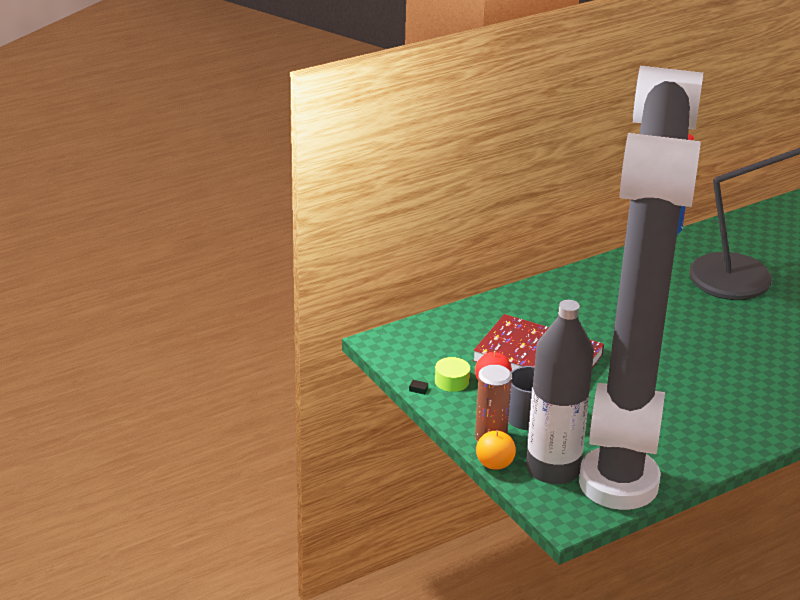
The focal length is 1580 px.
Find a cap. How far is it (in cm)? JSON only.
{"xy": [452, 374], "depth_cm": 270.0}
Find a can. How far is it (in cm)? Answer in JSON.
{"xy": [493, 400], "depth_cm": 252.7}
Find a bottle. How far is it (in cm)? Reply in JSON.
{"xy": [560, 398], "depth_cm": 241.8}
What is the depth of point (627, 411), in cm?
239.3
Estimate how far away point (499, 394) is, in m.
2.521
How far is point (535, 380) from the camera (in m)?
2.440
